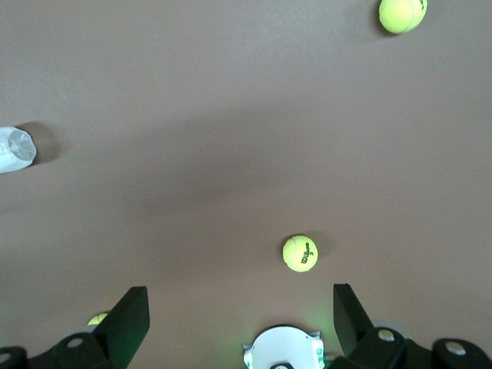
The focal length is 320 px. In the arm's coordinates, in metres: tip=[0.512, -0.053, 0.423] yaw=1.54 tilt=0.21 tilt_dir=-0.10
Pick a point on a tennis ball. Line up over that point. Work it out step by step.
Tennis ball: pixel (301, 251)
Where the gripper would land: (256, 132)
Offset right in the picture ≈ 0.081 m
Offset up in the picture ≈ -0.219 m
Picture right, in the arm's axes = (cos(yaw), sin(yaw)) = (cos(1.54), sin(1.54)) = (0.031, 1.000)
Picture up, in the arm's axes = (-sin(yaw), cos(yaw)) = (-1.000, 0.031)
Move = offset right × picture right + offset up × picture up = 0.081 × (0.031, 1.000) + (-0.219) × (-1.000, 0.031) = (0.222, 0.074) m
Target = tip + move = (0.512, -0.053) + (0.222, 0.074) = (0.734, 0.021) m
Distance to move = √(0.222² + 0.074²) = 0.234 m
Lined up before moving (within 0.02 m)? 0.234 ≥ 0.02, so no
